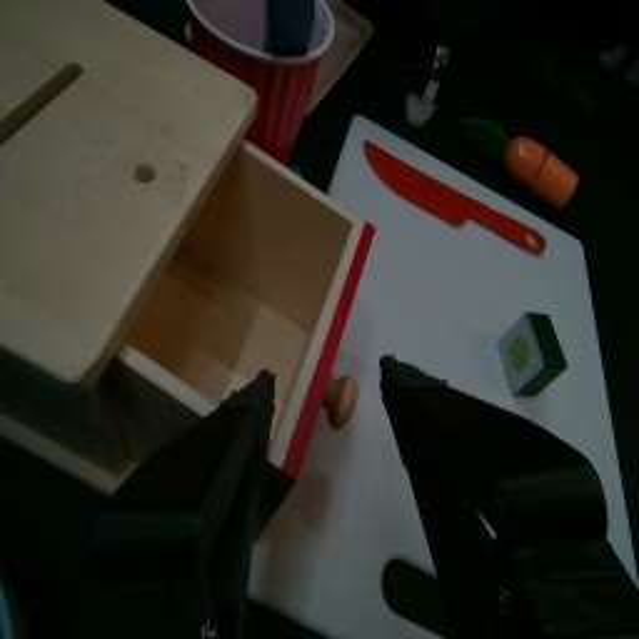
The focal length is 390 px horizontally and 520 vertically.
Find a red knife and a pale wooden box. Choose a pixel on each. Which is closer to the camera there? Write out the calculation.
Red knife: at (405, 180), depth ≈ 35.3 cm
Pale wooden box: at (153, 260), depth ≈ 13.4 cm
Compare the depths: 13.4 < 35.3
Answer: pale wooden box
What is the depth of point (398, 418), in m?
0.13
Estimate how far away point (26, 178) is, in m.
0.13
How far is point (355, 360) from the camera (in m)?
0.26
